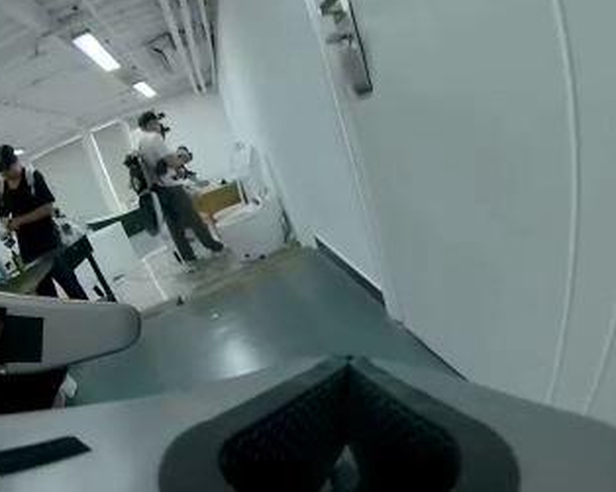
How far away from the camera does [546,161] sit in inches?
12.06

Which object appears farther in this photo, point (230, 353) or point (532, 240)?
point (230, 353)

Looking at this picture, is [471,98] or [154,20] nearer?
[471,98]

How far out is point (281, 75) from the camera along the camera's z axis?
1.255 metres

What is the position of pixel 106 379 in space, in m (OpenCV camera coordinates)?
(-1.006, 0.673, 1.333)

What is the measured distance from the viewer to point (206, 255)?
344.8 centimetres

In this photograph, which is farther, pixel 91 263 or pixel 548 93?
pixel 91 263

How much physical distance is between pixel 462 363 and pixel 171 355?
125.7 cm

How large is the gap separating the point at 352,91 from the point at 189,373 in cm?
124.1

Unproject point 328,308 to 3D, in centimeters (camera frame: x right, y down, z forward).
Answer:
(8.8, 27.9, 131.4)

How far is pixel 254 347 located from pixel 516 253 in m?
1.079

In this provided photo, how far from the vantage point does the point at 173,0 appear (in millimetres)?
2110

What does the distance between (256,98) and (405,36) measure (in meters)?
1.828

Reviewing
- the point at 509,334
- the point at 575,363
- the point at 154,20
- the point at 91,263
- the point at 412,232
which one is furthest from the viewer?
the point at 154,20

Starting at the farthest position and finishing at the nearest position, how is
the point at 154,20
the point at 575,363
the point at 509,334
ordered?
the point at 154,20 > the point at 509,334 > the point at 575,363

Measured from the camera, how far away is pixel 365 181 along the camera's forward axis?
0.854 m

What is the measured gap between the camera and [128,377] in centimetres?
130.3

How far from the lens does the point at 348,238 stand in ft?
4.270

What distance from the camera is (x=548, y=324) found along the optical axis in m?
0.409

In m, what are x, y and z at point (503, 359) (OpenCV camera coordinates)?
(0.423, 0.266, 0.566)

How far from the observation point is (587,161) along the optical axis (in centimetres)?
25.1

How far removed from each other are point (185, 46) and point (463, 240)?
4146 mm

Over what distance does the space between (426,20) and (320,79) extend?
561mm
